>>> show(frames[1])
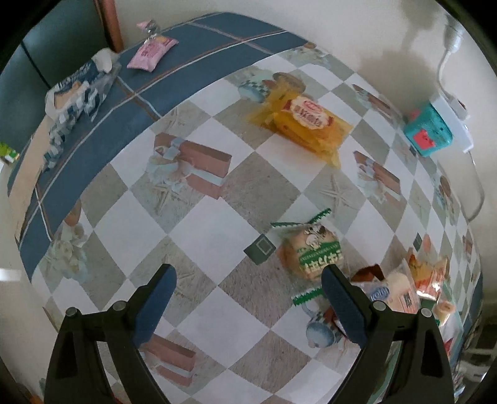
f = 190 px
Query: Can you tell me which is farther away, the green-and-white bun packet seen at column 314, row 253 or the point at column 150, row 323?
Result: green-and-white bun packet seen at column 314, row 253
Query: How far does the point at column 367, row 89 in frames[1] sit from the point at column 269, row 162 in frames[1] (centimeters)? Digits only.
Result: 29.1
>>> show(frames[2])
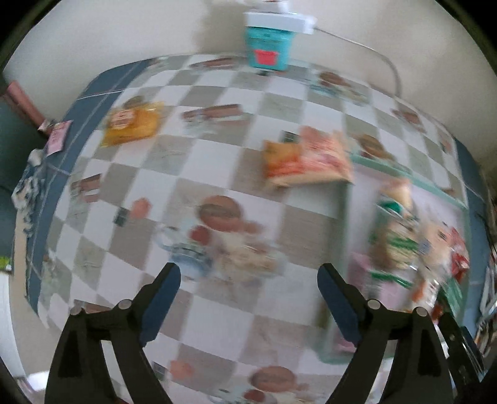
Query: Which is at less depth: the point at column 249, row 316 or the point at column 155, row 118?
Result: point at column 249, row 316
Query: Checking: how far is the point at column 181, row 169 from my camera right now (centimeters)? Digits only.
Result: 22.7
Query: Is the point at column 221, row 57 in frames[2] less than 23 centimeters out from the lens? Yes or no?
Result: no
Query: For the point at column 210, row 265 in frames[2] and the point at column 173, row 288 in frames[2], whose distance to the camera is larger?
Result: point at column 210, row 265 in frames[2]
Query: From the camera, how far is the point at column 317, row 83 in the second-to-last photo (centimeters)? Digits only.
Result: 23.8
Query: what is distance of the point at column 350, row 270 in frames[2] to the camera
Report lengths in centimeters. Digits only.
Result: 17.1
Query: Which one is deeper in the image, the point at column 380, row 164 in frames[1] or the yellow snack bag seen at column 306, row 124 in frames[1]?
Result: point at column 380, row 164 in frames[1]
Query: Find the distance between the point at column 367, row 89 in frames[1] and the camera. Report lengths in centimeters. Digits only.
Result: 25.9
